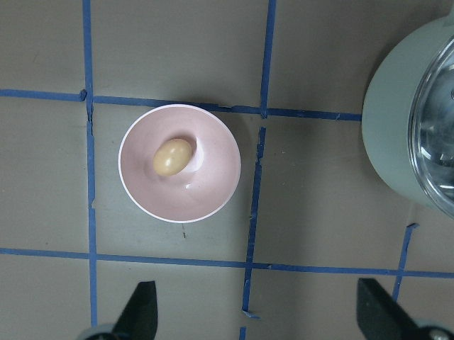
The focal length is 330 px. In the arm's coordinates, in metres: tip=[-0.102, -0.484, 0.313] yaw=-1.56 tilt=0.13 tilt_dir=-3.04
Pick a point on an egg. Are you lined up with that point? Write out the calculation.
Egg: at (172, 157)
Going straight down, the gripper lands at: (236, 170)
Error right in the picture ≈ -0.084 m
Error up in the picture ≈ 0.012 m
Picture right, in the arm's axes = (cos(yaw), sin(yaw)) = (cos(-1.56), sin(-1.56)) = (0.011, -1.000)
Picture up, in the arm's axes = (-sin(yaw), cos(yaw)) = (1.000, 0.011)
Move = error right · picture right + error up · picture up = -0.084 · (0.011, -1.000) + 0.012 · (1.000, 0.011) = (0.011, 0.084) m
New position = tip + move = (-0.102, -0.484) + (0.011, 0.084) = (-0.091, -0.400) m
Length of the move = √(0.011² + 0.084²) = 0.085 m
Lined up (within 0.02 m)? 0.085 ≥ 0.02, so no
